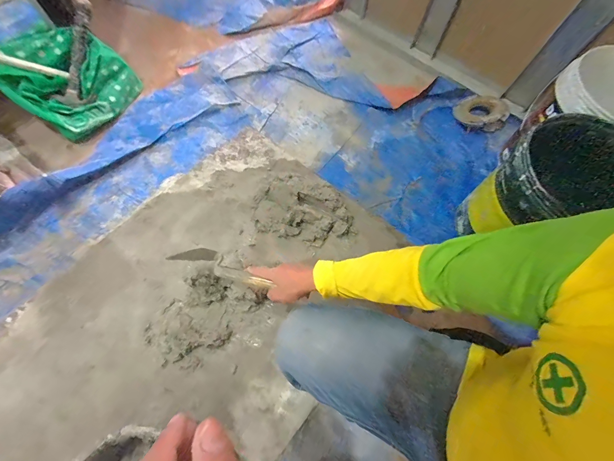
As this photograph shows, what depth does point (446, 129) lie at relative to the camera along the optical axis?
0.995 meters

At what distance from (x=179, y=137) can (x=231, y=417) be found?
33.81 inches

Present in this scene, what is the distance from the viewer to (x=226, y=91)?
3.405 feet

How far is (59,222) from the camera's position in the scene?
823 mm

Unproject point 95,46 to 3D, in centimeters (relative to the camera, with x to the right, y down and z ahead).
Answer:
(-69.5, -60.5, 90.6)

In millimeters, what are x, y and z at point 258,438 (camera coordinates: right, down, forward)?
(-110, 475, 630)

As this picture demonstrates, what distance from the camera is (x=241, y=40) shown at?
46.48 inches

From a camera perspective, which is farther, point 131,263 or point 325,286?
point 131,263

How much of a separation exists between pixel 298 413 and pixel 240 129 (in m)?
0.882

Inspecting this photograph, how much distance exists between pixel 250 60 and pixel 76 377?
1.170m

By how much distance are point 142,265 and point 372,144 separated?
2.689 feet

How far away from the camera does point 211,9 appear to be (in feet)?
4.266

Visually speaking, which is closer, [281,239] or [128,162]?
[281,239]

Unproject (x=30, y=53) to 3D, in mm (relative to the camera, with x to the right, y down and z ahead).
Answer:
(-881, -563, 879)

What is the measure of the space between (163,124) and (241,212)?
0.460 meters

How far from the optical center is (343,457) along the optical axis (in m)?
0.633

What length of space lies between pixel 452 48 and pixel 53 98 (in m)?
1.375

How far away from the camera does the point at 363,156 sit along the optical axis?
3.153 ft

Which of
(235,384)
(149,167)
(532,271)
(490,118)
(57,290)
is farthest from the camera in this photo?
(490,118)

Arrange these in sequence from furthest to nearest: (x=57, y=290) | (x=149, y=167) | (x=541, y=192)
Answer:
(x=149, y=167)
(x=57, y=290)
(x=541, y=192)

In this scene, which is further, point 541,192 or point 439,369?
point 541,192

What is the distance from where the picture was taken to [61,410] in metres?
0.660

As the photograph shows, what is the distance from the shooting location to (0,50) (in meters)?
0.822
